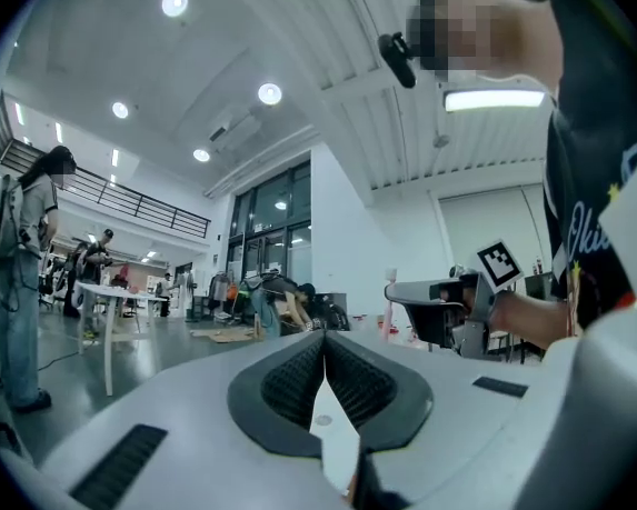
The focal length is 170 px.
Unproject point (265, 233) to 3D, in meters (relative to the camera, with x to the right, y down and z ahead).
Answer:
(-1.485, -0.587, 4.514)

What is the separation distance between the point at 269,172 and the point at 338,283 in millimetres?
4081

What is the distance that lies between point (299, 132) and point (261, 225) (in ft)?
9.061

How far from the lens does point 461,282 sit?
0.183 metres

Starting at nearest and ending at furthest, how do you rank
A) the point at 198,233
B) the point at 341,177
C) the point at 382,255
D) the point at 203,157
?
the point at 382,255, the point at 341,177, the point at 203,157, the point at 198,233

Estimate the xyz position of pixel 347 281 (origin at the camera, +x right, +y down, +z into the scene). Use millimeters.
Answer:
(515, 478, 2943)

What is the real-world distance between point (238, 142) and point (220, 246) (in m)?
3.349

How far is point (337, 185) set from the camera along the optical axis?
3.413 metres

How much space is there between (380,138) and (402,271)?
1982 mm

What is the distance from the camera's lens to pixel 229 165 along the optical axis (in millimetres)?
5223

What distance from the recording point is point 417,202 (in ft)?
8.438

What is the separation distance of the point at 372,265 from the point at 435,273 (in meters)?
1.012

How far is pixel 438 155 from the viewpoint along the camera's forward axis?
1.929m

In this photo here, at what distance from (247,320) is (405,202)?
186.63 inches

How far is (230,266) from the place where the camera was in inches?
198.89

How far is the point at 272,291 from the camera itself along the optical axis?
1.803m

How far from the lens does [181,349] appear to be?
1820 millimetres

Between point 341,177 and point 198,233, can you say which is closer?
point 341,177

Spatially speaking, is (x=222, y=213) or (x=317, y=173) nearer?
(x=317, y=173)

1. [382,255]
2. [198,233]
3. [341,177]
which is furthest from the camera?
[198,233]

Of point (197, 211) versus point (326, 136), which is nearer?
point (326, 136)

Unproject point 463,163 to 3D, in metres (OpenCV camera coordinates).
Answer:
(2.353, -1.472, 2.004)

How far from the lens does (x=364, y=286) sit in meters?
2.795
